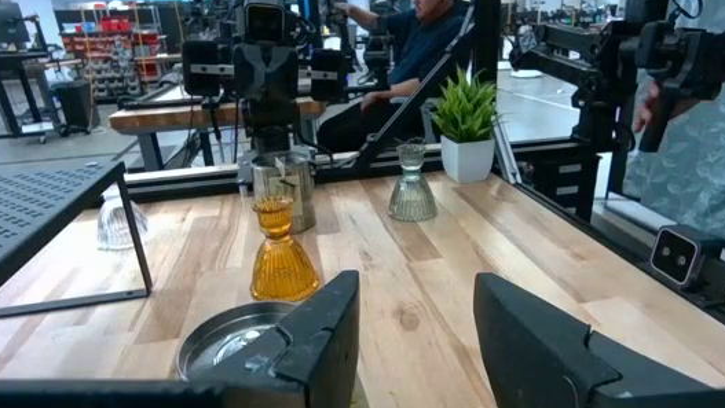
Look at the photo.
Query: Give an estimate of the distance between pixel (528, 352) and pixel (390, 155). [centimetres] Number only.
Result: 75.0
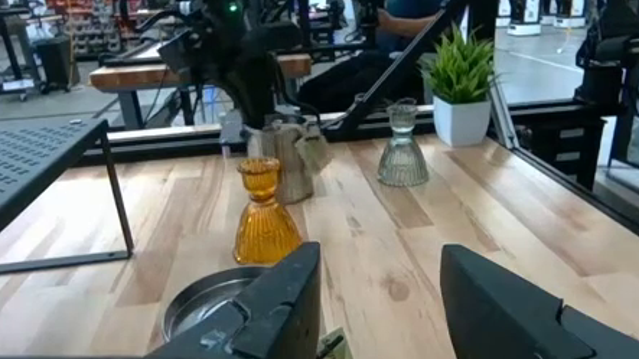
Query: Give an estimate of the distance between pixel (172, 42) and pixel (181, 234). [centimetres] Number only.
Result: 20.5
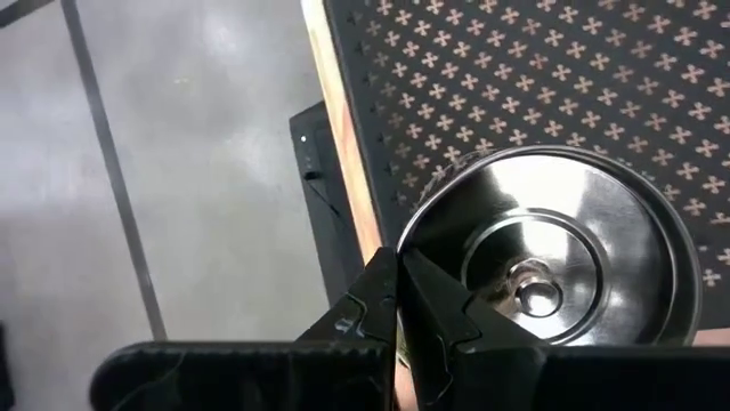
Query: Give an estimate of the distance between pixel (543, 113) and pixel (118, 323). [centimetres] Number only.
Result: 201.1
